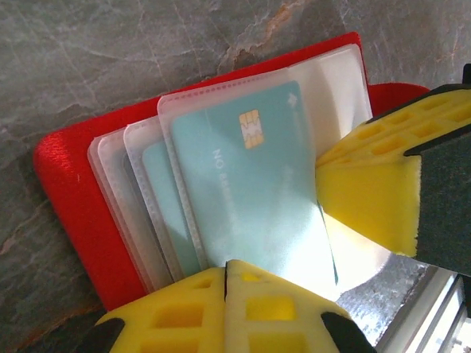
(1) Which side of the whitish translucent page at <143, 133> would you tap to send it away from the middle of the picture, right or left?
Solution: right
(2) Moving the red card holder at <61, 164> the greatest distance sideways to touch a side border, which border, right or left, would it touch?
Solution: right
